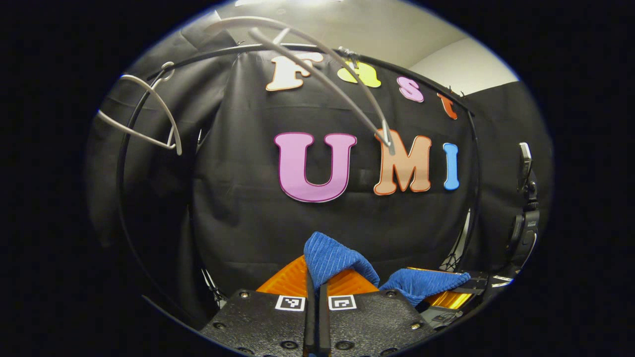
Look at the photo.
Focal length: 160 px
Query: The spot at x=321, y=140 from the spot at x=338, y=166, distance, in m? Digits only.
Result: 0.131
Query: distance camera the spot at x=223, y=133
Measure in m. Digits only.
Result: 0.532
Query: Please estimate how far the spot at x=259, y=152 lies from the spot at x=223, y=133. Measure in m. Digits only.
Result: 0.190
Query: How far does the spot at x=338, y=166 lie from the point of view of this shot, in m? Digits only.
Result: 0.574
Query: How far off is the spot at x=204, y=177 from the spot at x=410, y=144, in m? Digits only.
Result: 0.861
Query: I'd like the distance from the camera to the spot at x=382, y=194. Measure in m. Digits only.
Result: 0.577
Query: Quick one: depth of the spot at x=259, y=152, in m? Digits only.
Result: 0.560
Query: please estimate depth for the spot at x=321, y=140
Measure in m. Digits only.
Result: 0.575
